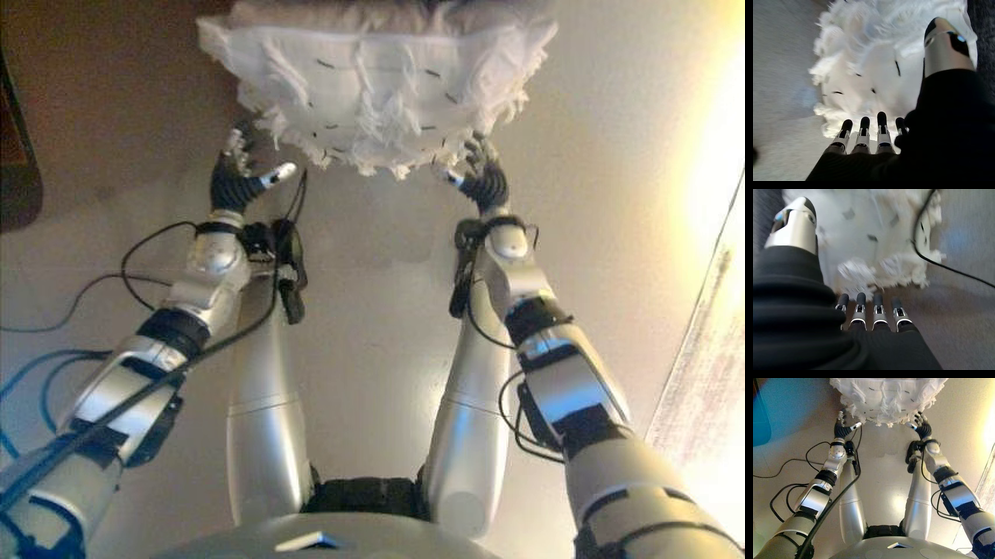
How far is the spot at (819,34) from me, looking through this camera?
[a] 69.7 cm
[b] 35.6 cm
b

